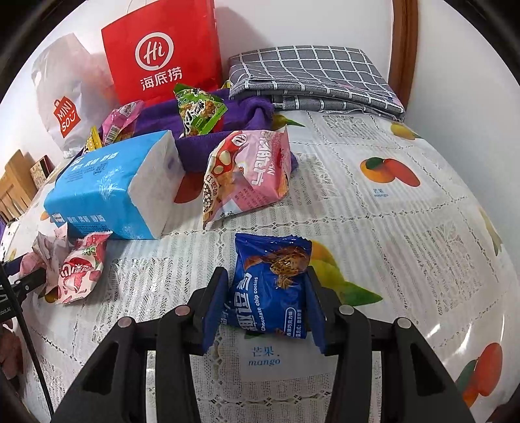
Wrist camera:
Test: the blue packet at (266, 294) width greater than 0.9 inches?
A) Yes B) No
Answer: A
